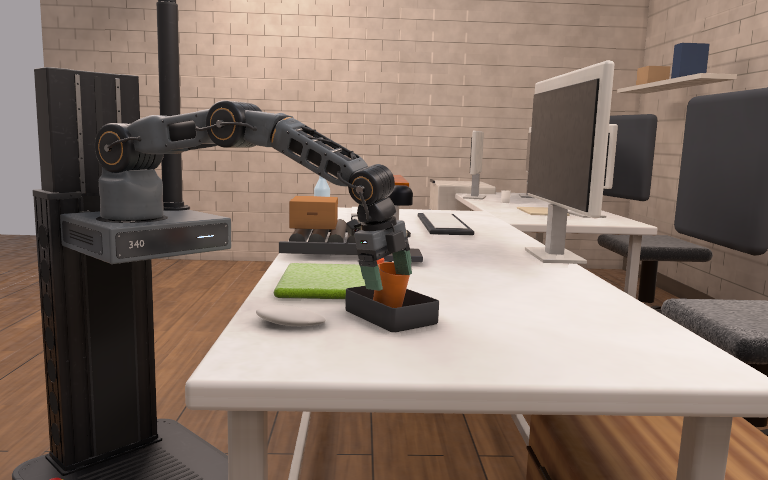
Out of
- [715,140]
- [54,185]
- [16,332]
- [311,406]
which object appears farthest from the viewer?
[16,332]

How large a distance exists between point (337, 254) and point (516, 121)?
393.9 centimetres

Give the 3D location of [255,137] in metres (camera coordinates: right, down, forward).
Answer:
(-0.261, -0.208, 1.228)

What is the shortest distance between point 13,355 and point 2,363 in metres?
0.110

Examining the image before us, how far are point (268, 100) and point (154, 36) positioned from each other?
1089mm

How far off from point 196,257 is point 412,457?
3811 millimetres

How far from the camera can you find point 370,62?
17.264 ft

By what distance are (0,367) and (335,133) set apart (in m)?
3.226

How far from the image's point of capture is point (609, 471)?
124.1 centimetres

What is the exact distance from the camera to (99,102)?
1519 mm

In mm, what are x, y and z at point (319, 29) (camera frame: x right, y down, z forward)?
(-555, -1810, 5202)

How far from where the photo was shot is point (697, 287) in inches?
173.50

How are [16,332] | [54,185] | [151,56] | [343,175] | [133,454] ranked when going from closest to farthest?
[343,175] → [54,185] → [133,454] → [16,332] → [151,56]

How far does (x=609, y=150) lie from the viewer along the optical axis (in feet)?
10.444

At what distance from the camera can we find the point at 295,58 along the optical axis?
17.174 feet

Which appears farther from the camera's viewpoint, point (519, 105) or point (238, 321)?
point (519, 105)

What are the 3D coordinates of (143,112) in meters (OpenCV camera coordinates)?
(-2.093, -1.110, 5.265)

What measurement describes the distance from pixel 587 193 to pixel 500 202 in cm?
239.8

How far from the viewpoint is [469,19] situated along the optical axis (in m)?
5.231

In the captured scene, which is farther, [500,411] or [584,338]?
[584,338]

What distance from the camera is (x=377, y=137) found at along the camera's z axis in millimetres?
5371

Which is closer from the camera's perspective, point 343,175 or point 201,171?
point 343,175

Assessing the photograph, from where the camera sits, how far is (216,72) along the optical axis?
5231 mm
